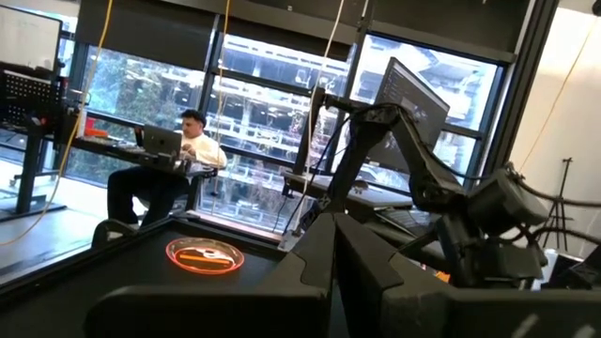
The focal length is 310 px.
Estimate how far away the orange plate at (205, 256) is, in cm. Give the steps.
Real span: about 15.7 cm
Edge pixels: (167, 253), (243, 259)
Span in pixels = sqrt((243 - 167)^2 + (259 - 253)^2) = 76 px
Distance = focal length * real span / span in pixels = 310 * 15.7 / 76 = 64.0 cm
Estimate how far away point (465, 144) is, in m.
3.212
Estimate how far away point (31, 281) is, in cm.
40.9
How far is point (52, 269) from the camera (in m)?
0.443
